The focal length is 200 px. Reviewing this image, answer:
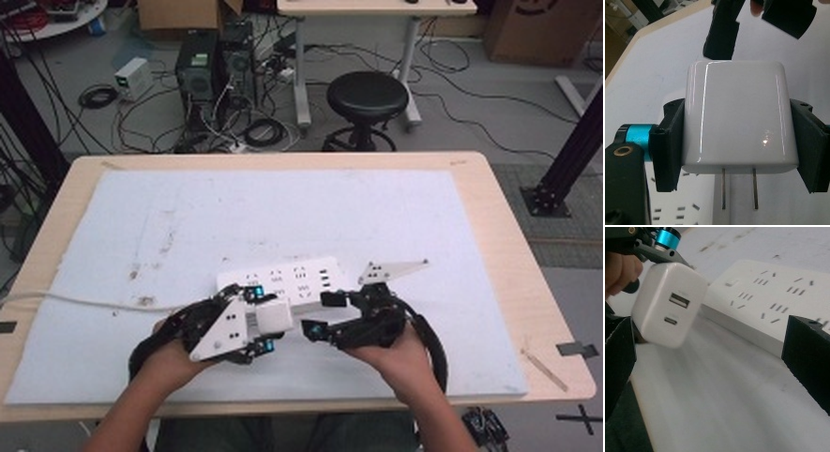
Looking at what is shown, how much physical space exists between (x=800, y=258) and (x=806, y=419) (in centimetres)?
21.1

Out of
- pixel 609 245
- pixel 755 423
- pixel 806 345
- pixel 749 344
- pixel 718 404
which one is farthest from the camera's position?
pixel 749 344

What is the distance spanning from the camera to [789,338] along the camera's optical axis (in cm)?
11.1

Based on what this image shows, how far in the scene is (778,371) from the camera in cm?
19.0

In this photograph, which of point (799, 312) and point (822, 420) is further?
point (799, 312)

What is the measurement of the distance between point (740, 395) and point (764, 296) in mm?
100

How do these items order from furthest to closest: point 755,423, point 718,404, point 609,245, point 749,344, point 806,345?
point 749,344 > point 718,404 > point 755,423 > point 609,245 > point 806,345

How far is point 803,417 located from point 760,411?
3.1cm

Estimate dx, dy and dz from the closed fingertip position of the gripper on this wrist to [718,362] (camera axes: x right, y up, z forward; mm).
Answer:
(5, -18, 106)

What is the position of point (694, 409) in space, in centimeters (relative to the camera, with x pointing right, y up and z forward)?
(-2.2, -6.7, 19.3)

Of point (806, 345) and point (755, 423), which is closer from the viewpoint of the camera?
point (806, 345)

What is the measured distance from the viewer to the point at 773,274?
0.756ft

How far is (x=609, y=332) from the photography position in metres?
0.084

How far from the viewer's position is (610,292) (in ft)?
0.666

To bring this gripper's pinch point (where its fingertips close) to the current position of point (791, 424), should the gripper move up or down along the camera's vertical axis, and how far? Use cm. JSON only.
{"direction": "down", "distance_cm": 5.7}

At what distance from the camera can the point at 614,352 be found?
0.082 m

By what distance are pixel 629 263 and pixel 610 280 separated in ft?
0.095

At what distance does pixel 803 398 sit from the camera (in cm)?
16.8

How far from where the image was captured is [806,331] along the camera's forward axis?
9.6cm

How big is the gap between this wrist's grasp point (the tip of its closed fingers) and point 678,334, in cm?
2.2

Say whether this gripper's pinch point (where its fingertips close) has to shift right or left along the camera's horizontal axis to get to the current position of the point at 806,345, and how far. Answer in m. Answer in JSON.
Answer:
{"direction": "right", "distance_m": 0.045}

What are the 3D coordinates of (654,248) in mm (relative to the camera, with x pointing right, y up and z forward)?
(-41, 60, 128)

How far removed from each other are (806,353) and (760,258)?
0.828ft

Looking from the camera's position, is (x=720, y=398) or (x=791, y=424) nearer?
(x=791, y=424)

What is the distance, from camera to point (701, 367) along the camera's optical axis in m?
0.222

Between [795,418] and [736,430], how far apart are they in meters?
0.046

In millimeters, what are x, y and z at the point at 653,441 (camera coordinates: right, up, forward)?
(-61, -96, 186)
